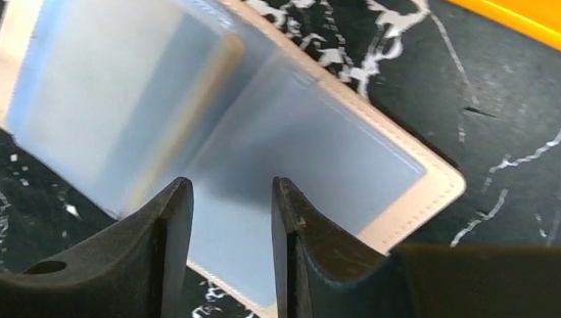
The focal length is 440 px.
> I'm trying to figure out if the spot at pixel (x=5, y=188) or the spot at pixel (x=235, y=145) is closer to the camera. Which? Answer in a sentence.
The spot at pixel (x=235, y=145) is nearer the lens.
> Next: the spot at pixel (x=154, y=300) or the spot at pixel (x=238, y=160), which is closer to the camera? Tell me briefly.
Closer: the spot at pixel (x=154, y=300)
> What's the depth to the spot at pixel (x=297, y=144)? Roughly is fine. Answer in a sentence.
It's 0.15 m away.
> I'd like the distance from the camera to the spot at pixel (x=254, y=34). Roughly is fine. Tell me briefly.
Depth: 0.14 m.
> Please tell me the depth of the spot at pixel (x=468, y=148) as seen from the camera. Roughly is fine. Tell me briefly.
0.14 m from the camera.
